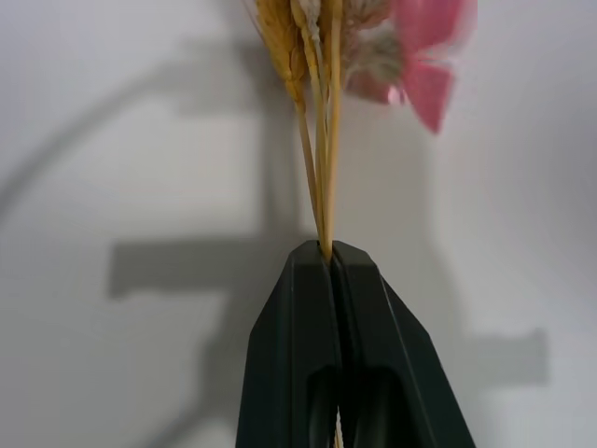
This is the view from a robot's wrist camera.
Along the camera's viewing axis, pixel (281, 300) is 7.0 cm out.
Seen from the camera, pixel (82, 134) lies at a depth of 11.3 cm.
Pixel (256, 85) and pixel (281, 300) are 7.8 cm apart.
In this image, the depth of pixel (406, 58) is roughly 10.3 cm.
